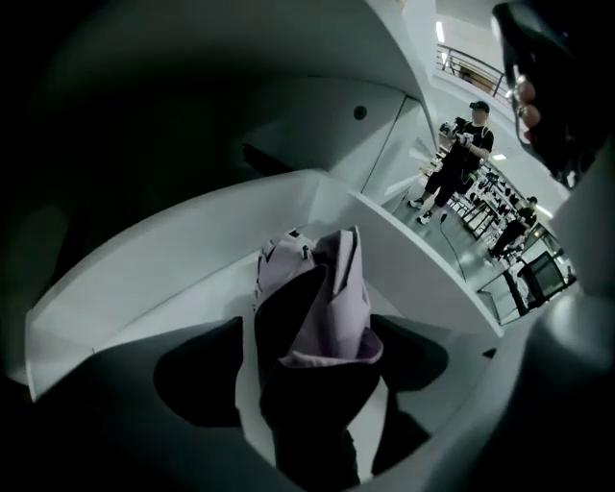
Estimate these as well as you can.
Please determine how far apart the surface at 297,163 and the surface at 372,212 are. About 135 millimetres.
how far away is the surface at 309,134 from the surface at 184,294 About 234 millimetres.
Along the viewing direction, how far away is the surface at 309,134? About 160 millimetres.
